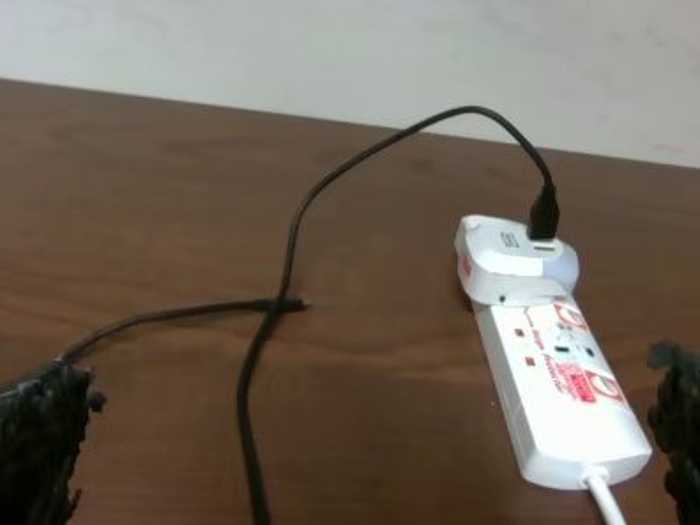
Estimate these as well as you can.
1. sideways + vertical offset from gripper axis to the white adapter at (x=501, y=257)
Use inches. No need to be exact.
right 3, down 4
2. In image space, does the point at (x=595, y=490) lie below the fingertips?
yes
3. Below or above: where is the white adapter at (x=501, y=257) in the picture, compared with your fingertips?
above
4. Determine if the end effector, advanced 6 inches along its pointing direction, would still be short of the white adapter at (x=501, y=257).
yes
